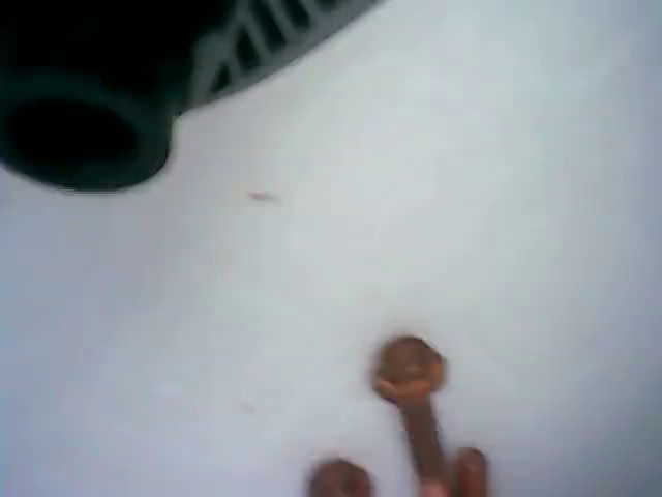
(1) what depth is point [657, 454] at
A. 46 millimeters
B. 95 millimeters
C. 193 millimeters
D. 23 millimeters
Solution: C
